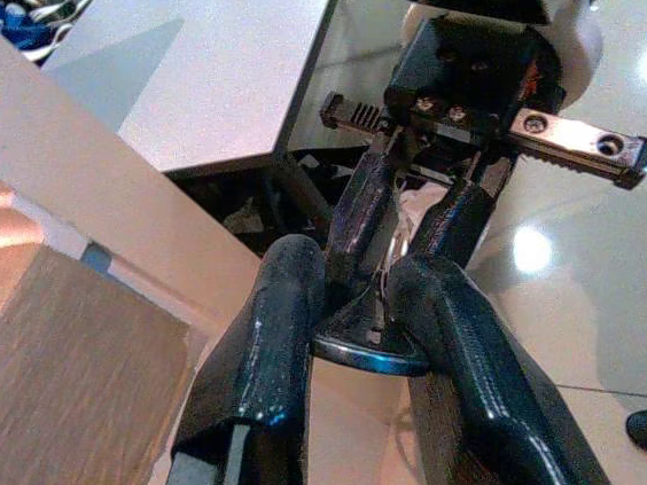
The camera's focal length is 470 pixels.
The depth at the spot at pixel (x=158, y=280) is 442 millimetres.
The spot at pixel (x=141, y=266) lies at roughly 423 millimetres from the camera.
The camera is separated from the spot at pixel (x=168, y=234) by 450 millimetres.
The estimated depth of the spot at pixel (x=231, y=126) from the camera is 454 millimetres.
Between the spot at pixel (x=561, y=250) and the spot at pixel (x=20, y=409), the lens is nearest to the spot at pixel (x=20, y=409).
Looking through the camera, the spot at pixel (x=425, y=352) is about 80 millimetres away.
The spot at pixel (x=231, y=126) and the spot at pixel (x=158, y=280) are 164 millimetres apart.
